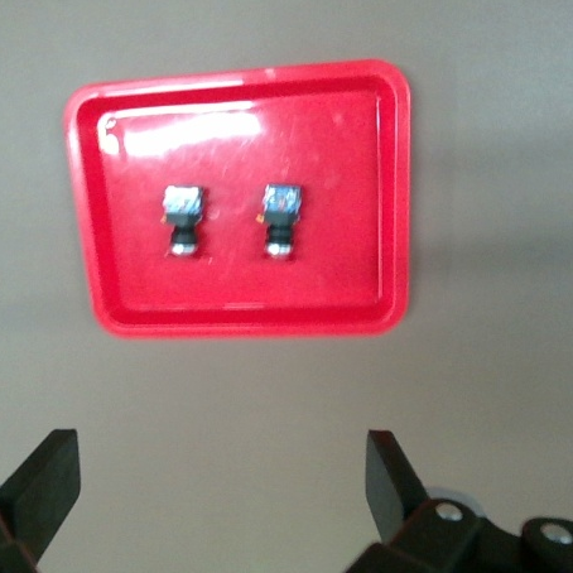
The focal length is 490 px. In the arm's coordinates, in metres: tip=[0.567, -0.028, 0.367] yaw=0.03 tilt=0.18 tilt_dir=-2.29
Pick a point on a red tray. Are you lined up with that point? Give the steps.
Red tray: pixel (323, 128)
Spot straight below the gripper: (287, 257)
Gap right in the picture ≈ 0.037 m
Gap up in the picture ≈ 0.130 m
Picture right, in the arm's axes = (cos(yaw), sin(yaw)) = (cos(0.03), sin(0.03)) = (1.000, 0.030)
Picture up, in the arm's axes = (-sin(yaw), cos(yaw)) = (-0.030, 1.000)
Move = gap right × picture right + gap up × picture up = 0.037 × (1.000, 0.030) + 0.130 × (-0.030, 1.000) = (0.033, 0.131) m
New position = tip + move = (0.567, -0.028) + (0.033, 0.131) = (0.600, 0.103) m
Distance to move = √(0.033² + 0.131²) = 0.135 m
Lined up (within 0.02 m)? 0.135 ≥ 0.02, so no
